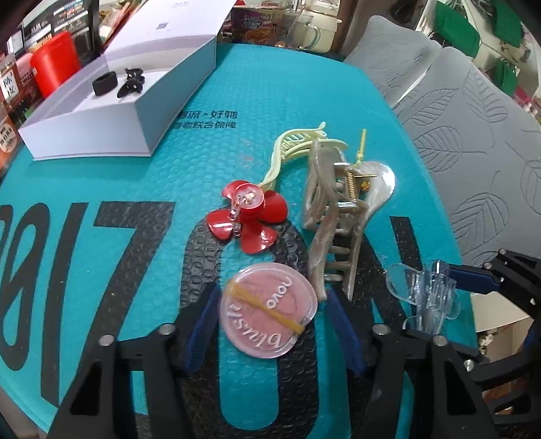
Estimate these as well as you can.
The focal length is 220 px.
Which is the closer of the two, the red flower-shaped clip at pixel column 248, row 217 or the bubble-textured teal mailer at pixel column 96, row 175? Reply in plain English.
Pretty sure it's the red flower-shaped clip.
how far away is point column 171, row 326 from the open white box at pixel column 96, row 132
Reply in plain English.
Estimated: 0.181 m.
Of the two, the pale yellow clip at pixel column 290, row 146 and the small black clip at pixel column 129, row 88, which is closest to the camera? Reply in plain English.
The pale yellow clip is the nearer one.
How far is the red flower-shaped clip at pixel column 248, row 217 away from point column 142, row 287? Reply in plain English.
I get 0.081 m.
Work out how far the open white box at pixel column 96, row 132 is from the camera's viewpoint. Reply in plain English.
Depth: 0.137 m.
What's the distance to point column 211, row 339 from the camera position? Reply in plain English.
About 0.106 m from the camera.
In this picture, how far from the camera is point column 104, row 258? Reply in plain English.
About 0.117 m from the camera.
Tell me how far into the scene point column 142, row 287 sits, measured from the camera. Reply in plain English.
0.114 m, roughly.
